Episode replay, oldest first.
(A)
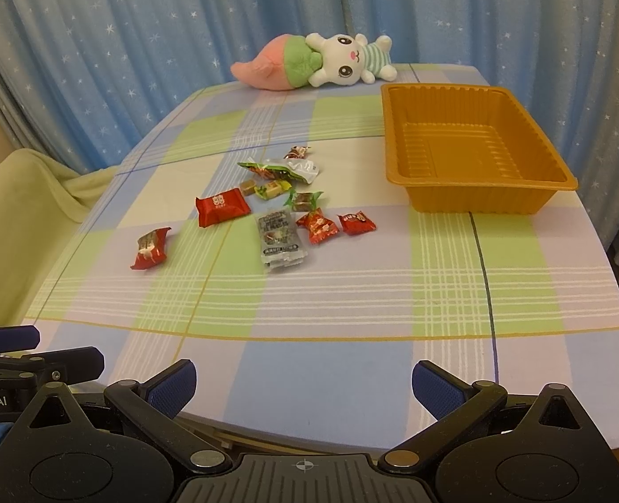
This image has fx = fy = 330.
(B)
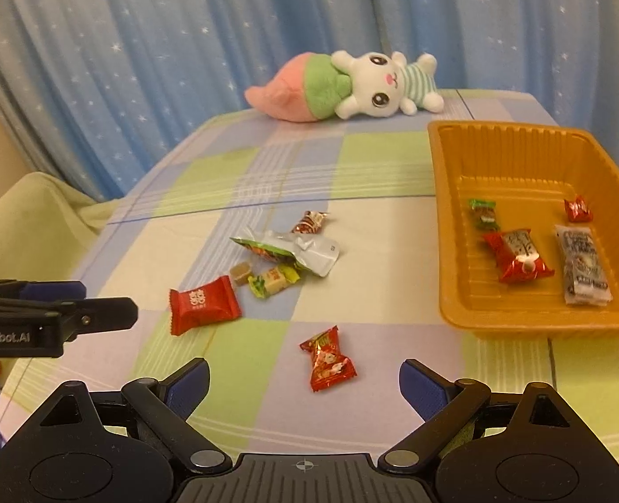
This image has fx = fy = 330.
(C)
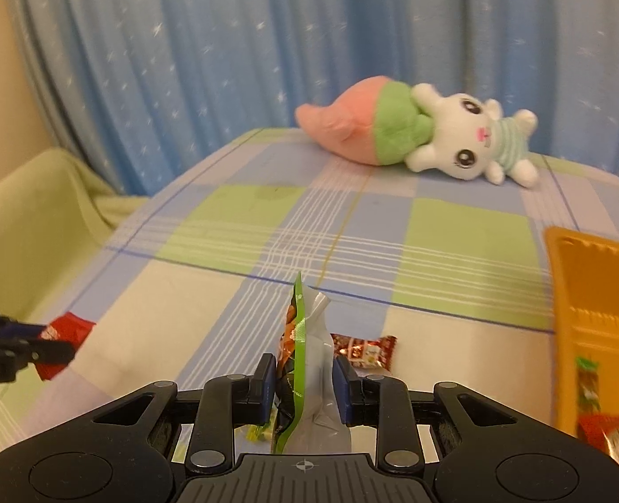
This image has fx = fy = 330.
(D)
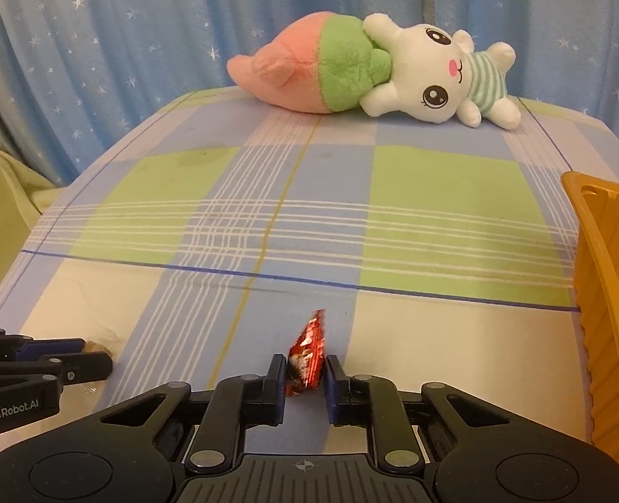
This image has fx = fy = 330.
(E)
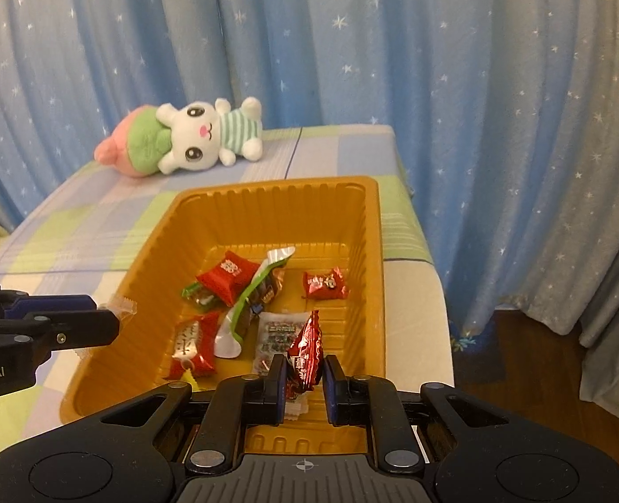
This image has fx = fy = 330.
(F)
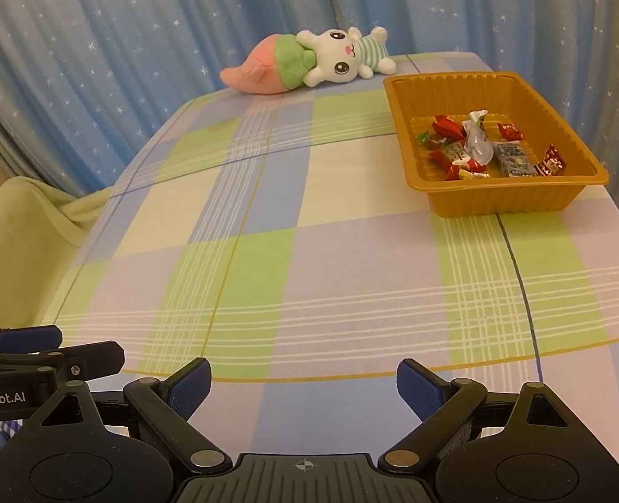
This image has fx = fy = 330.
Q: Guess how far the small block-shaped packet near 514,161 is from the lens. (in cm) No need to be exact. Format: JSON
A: {"answer_cm": 32}
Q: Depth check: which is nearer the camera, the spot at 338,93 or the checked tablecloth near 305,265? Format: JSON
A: {"answer": "checked tablecloth near 305,265"}
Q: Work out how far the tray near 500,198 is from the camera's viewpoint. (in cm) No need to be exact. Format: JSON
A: {"answer_cm": 28}
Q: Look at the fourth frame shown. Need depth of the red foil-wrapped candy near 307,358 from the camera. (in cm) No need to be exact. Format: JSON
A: {"answer_cm": 12}
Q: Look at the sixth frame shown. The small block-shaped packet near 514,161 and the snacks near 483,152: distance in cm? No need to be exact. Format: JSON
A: {"answer_cm": 4}
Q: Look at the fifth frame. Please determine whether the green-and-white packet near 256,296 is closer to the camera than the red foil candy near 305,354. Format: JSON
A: {"answer": false}
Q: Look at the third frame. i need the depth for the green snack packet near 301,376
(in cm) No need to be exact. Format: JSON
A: {"answer_cm": 11}
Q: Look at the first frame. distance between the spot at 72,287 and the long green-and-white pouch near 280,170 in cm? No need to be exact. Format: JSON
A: {"answer_cm": 35}
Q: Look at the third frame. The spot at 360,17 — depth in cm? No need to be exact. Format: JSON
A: {"answer_cm": 56}
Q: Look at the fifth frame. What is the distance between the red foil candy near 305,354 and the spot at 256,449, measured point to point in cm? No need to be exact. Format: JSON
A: {"answer_cm": 13}
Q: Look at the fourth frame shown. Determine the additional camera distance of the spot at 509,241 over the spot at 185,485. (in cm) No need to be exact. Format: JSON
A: {"answer_cm": 17}
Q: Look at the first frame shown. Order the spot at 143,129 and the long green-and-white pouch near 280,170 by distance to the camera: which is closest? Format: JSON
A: {"answer": "long green-and-white pouch near 280,170"}
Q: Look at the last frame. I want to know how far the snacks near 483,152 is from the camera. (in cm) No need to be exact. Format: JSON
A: {"answer_cm": 35}
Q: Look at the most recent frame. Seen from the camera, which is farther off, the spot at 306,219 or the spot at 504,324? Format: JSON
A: {"answer": "spot at 306,219"}
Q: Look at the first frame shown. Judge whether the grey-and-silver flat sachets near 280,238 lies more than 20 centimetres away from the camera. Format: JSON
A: {"answer": true}
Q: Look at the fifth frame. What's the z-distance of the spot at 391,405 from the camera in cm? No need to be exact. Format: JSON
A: {"answer_cm": 8}
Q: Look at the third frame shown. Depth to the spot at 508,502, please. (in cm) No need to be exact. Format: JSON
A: {"answer_cm": 4}
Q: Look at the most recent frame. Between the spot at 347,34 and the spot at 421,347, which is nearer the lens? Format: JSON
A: {"answer": "spot at 421,347"}
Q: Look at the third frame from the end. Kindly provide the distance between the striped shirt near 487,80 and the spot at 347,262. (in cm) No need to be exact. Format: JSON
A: {"answer_cm": 29}
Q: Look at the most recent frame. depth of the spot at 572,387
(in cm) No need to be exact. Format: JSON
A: {"answer_cm": 18}
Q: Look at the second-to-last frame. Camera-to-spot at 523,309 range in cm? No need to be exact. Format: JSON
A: {"answer_cm": 108}
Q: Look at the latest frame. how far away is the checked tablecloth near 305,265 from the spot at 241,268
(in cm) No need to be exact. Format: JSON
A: {"answer_cm": 7}
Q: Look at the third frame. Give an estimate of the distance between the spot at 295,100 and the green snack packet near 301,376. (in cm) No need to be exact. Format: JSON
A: {"answer_cm": 70}
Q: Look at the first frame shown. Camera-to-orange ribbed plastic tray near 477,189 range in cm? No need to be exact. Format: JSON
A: {"answer_cm": 31}
